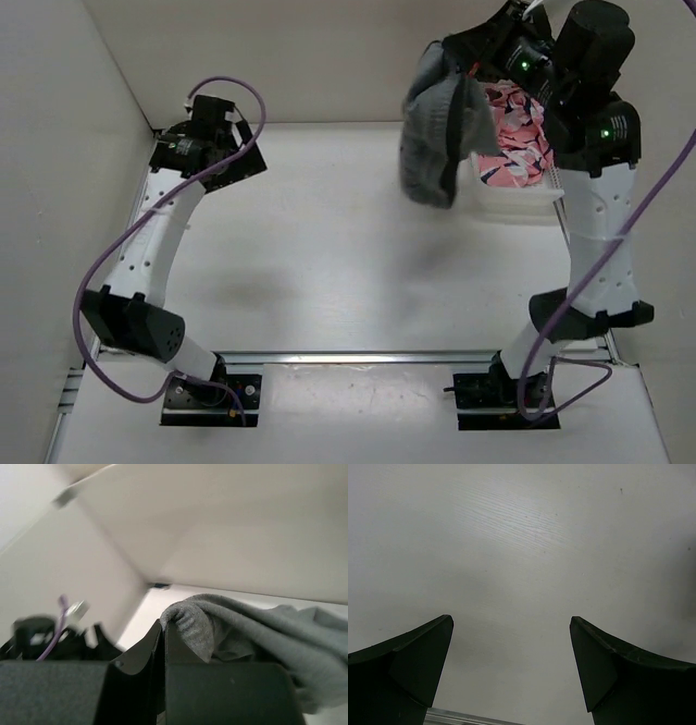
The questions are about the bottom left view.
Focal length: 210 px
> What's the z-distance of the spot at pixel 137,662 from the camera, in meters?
0.073 m
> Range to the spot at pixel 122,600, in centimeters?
105.1 cm
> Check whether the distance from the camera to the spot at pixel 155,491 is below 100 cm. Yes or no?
Yes
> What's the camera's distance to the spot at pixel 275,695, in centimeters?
3.0 cm
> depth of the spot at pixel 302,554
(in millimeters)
533 mm
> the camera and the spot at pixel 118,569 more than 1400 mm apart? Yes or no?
No
